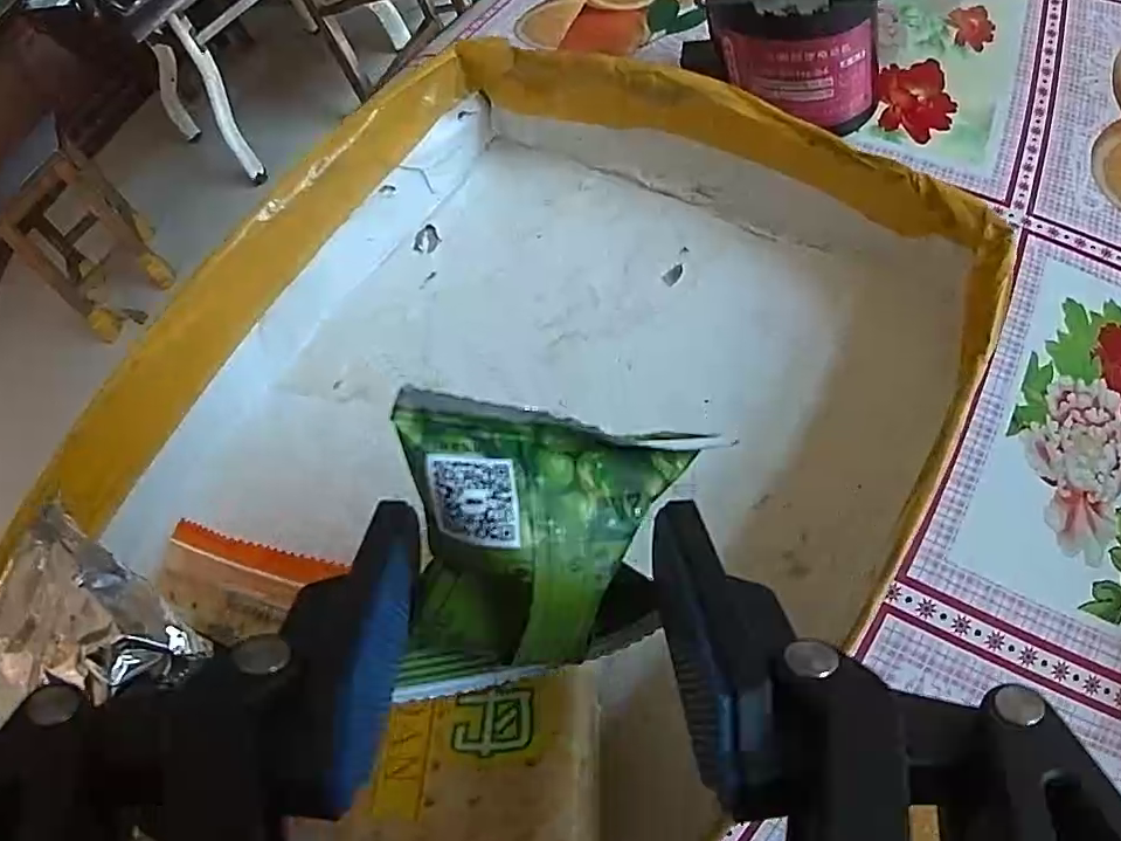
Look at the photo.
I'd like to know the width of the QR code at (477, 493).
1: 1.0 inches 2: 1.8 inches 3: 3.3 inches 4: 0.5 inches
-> 4
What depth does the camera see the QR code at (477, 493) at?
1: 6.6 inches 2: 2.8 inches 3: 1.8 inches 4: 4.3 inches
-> 4
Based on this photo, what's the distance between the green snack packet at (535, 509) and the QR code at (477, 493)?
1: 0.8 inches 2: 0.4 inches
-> 2
